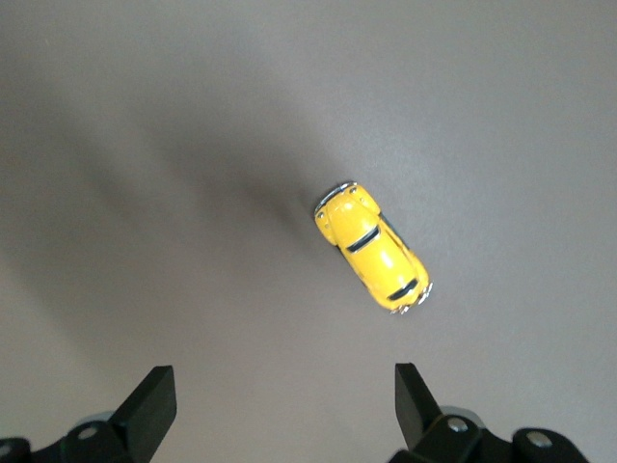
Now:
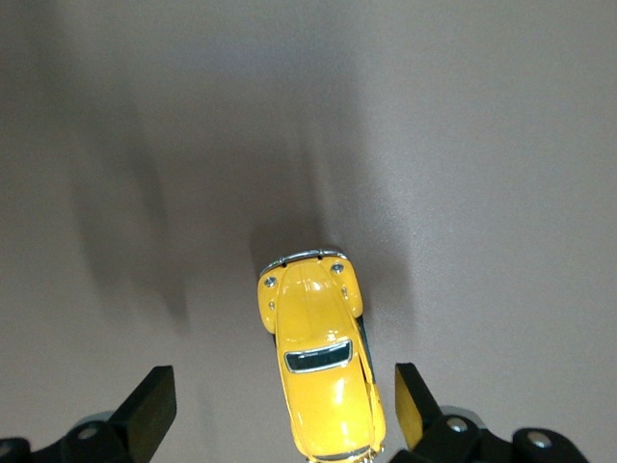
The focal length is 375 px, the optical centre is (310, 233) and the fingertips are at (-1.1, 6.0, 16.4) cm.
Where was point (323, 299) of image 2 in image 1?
[354, 211]
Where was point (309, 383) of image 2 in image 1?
[364, 255]
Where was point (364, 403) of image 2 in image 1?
[401, 256]
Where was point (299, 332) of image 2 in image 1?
[348, 233]
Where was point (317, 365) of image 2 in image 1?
[363, 244]
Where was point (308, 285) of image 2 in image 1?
[342, 208]
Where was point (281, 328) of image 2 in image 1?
[338, 236]
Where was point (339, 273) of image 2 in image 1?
[355, 192]
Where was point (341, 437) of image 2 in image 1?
[397, 279]
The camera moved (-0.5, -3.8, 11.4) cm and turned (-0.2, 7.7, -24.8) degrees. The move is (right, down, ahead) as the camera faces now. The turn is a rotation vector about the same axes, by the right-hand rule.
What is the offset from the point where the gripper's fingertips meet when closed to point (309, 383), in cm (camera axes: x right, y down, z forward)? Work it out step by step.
In image 1: (364, 255)
Lens distortion: small
Corrected for the turn = (364, 255) rotated by (0.2, -7.7, 24.8) degrees = (301, 263)
Shift in y = 263 - 383 = -120 px
Pixels from centre = 263 - 233 = 30 px
Depth = (focal length * move down - pixels from centre * move ahead) / shift = (375 * (-3.8) - 30 * 11.4) / (-120) = (-1425 - 342) / (-120) = -1767 / (-120) = 14.7 cm
Right of the camera = (x - centre x) * depth / focal length = (309 - 310) * 14.7 / 375 = 0.0 cm
Down from the camera = (y - centre y) * depth / focal length = (383 - 233) * 14.7 / 375 = 5.9 cm
From the fingertips = (right, down, depth) - fingertips = (0.0, 5.9, 14.7) - (-1.1, 6.0, 16.4) = (1.1, -0.1, -1.7) cm
Between the fingers? yes
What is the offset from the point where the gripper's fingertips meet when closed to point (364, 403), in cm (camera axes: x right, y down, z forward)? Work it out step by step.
In image 1: (401, 256)
Lens distortion: small
Corrected for the turn = (401, 256) rotated by (0.2, -7.7, 24.8) degrees = (333, 279)
Shift in y = 279 - 403 = -124 px
Pixels from centre = 279 - 233 = 46 px
Depth = (focal length * move down - pixels from centre * move ahead) / shift = (375 * (-3.8) - 46 * 11.4) / (-124) = (-1425 - 524.4) / (-124) = -1949.4 / (-124) = 15.7 cm
Right of the camera = (x - centre x) * depth / focal length = (364 - 310) * 15.7 / 375 = 2.3 cm
Down from the camera = (y - centre y) * depth / focal length = (403 - 233) * 15.7 / 375 = 7.1 cm
From the fingertips = (right, down, depth) - fingertips = (2.3, 7.1, 15.7) - (-1.1, 6.0, 16.4) = (3.4, 1.1, -0.7) cm
Between the fingers? maybe
